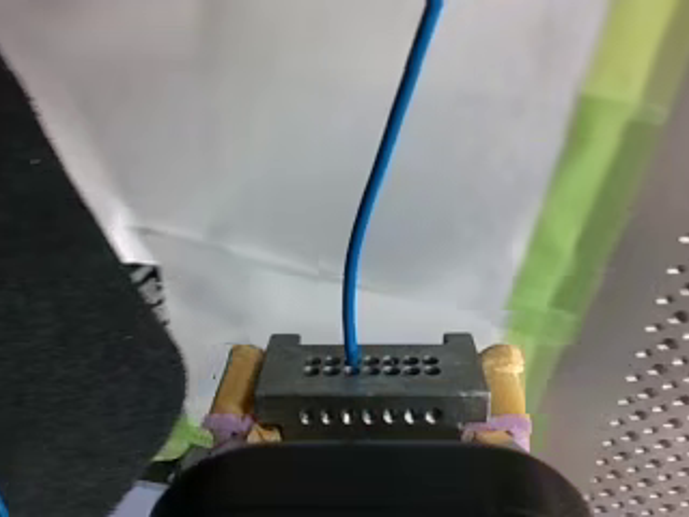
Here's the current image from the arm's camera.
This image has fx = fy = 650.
### Ranking pixel 87,444 and pixel 438,143 by distance from the camera, which comes out farther?
pixel 87,444

### What's the camera's distance to pixel 614,158 in cm?
31.3 centimetres

### Identify the one closer to the camera: pixel 685,141 or pixel 274,85.
pixel 685,141

### Using depth, how far is pixel 427,332 from pixel 614,158 in cm?
16.3 centimetres

